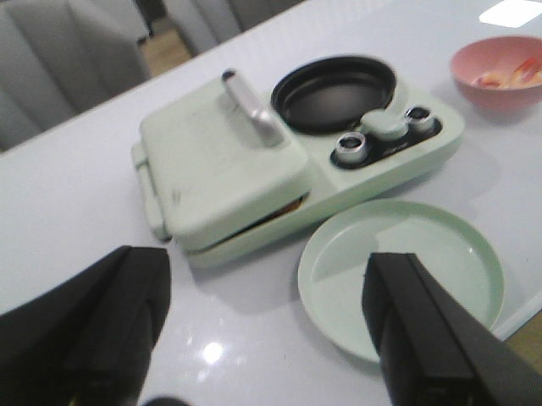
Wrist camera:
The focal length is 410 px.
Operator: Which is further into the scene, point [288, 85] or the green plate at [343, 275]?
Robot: Point [288, 85], it's more distant.
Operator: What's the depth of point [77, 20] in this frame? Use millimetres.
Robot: Maybe 1114 millimetres.
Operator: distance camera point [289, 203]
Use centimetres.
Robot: Somewhere near 41.9 centimetres.
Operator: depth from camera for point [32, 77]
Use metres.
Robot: It's roughly 1.146 metres from the lens.
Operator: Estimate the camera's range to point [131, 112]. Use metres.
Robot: Looks like 0.786 metres.
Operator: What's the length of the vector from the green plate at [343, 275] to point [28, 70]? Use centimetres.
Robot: They're about 110.3 centimetres apart.
